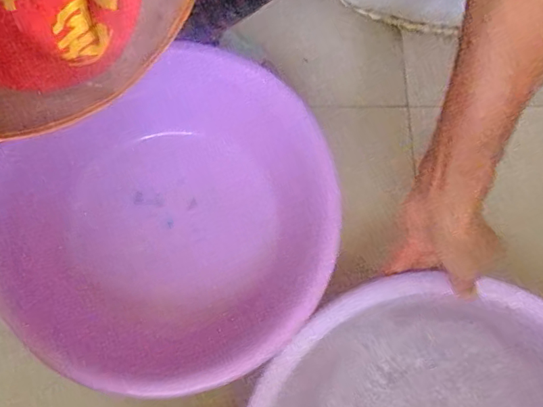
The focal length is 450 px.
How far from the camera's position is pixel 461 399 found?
464 mm

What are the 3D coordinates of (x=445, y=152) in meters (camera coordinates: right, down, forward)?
(0.130, -0.038, 0.361)

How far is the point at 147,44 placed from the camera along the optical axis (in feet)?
0.872

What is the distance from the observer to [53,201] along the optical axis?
1.641 ft

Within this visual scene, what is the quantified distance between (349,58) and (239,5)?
0.287 metres

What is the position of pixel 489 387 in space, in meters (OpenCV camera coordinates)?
(0.212, 0.181, 0.469)

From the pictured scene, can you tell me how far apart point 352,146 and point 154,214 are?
0.946ft

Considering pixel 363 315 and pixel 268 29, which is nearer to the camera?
pixel 363 315

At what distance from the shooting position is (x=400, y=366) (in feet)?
1.519

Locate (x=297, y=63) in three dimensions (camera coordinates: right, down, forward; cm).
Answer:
(3.4, -19.8, 65.2)

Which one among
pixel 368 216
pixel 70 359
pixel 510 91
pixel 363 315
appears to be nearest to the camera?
pixel 510 91

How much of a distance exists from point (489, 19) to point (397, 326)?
0.292 metres

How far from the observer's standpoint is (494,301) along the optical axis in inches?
18.78

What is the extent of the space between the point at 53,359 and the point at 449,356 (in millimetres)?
390

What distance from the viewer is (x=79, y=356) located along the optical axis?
1.381 ft

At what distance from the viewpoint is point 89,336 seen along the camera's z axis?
441 mm

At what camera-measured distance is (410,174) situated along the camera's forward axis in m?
0.641

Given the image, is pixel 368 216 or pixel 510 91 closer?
pixel 510 91

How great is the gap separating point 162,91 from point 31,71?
0.279m

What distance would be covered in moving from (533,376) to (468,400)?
6.7 cm

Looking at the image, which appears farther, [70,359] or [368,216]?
[368,216]

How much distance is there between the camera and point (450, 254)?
15.77 inches

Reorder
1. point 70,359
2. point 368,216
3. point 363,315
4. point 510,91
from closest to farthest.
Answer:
1. point 510,91
2. point 70,359
3. point 363,315
4. point 368,216
